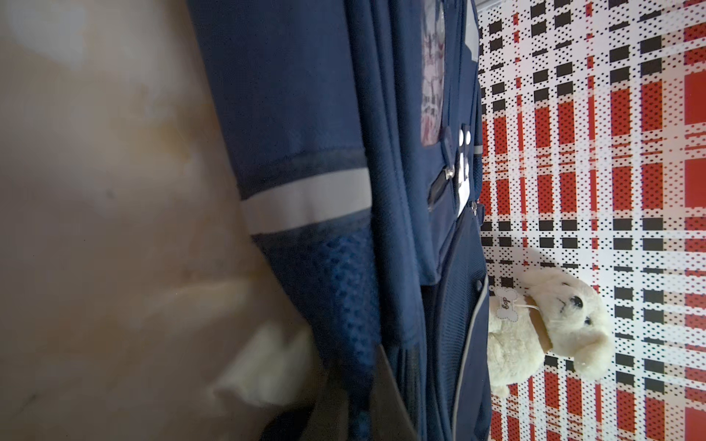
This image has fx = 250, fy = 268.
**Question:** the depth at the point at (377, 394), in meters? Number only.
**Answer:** 0.068

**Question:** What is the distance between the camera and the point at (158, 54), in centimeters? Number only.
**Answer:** 7.2

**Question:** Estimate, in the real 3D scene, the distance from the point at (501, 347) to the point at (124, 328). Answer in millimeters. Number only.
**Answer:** 498

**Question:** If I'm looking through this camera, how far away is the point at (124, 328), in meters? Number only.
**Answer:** 0.070

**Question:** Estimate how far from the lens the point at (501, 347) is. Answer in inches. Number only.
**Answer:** 16.4

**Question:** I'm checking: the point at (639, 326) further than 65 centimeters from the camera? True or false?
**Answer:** false

